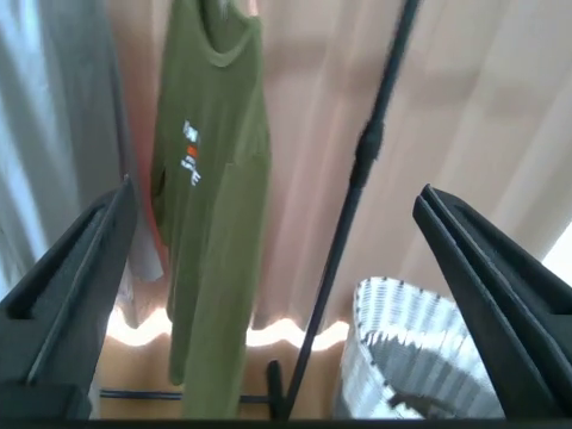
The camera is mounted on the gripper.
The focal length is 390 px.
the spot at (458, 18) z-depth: 80 cm
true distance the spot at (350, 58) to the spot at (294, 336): 85 cm
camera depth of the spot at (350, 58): 78 cm
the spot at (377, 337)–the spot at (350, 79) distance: 58 cm
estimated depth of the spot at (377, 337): 91 cm
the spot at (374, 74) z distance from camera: 82 cm
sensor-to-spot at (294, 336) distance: 126 cm
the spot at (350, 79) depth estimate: 81 cm
